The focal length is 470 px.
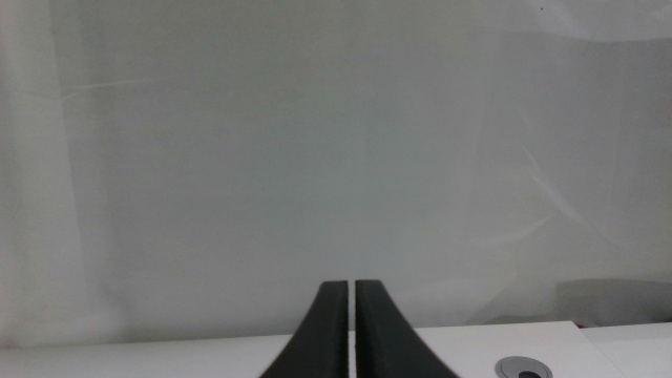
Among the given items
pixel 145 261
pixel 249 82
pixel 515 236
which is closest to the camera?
pixel 249 82

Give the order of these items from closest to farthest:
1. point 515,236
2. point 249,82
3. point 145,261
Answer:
1. point 249,82
2. point 145,261
3. point 515,236

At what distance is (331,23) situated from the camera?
0.528 metres

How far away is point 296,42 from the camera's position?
53.0cm

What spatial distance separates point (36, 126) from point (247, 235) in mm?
266

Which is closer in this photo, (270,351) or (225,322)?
(270,351)

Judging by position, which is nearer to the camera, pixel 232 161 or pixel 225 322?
pixel 232 161

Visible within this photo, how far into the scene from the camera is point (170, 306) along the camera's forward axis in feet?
1.986

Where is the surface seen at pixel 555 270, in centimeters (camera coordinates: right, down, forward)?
(30.6, 10.6, 64.4)

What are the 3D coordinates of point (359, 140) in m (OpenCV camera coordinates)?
(0.036, -0.062, 0.567)

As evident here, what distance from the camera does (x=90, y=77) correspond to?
0.525 metres

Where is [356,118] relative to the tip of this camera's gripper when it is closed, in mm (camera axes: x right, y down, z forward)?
(25, -119, 440)

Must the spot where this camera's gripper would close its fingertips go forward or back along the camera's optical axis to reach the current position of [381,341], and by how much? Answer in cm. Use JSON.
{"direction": "back", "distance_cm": 3.3}

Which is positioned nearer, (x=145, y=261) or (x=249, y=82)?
(x=249, y=82)

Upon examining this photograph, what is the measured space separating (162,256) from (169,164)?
118 millimetres

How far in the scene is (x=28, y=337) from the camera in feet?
1.958

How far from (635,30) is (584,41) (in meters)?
0.068

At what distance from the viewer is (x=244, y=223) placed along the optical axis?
584 millimetres

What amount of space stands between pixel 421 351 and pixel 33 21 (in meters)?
0.577

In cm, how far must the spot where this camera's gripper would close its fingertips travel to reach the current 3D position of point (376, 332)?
3.0

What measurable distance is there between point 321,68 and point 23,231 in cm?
39.9

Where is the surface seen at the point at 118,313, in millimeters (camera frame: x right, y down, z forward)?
(-266, 153, 601)

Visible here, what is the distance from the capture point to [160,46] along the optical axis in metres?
0.522

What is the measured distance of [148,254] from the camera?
1.921 ft

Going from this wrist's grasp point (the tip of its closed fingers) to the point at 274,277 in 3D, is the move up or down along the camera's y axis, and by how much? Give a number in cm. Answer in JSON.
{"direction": "down", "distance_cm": 7.8}

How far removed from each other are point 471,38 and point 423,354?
0.533m

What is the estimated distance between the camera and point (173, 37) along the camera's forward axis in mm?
520
